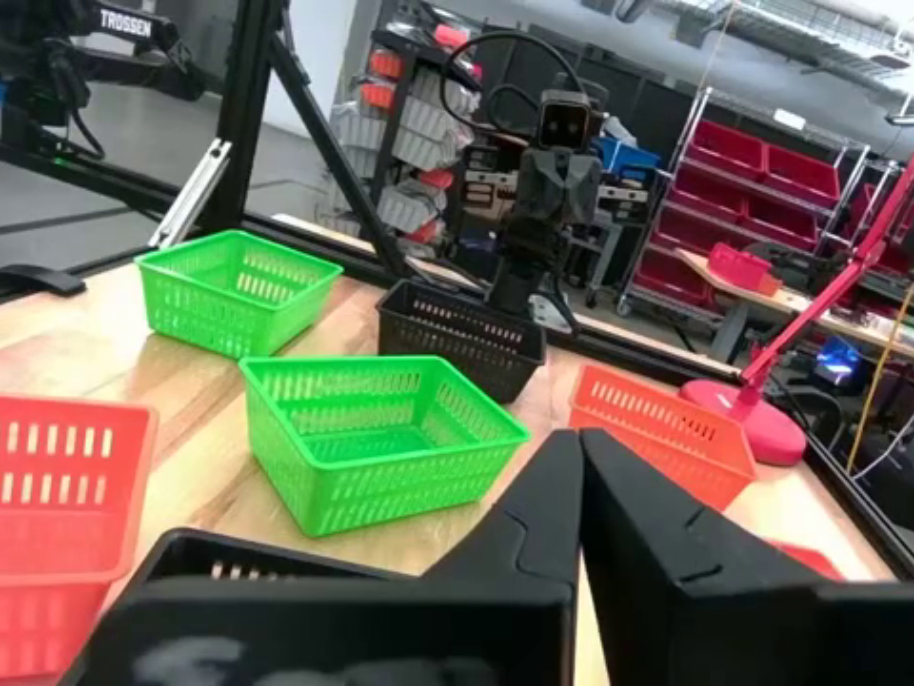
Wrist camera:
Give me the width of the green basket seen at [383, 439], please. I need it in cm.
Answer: Roughly 15.9 cm.
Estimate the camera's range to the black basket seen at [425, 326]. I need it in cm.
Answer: Roughly 52.3 cm.
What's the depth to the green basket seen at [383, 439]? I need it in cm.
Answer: Roughly 43.4 cm.
